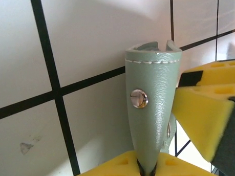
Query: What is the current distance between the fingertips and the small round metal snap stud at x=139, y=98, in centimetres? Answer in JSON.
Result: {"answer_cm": 4.1}
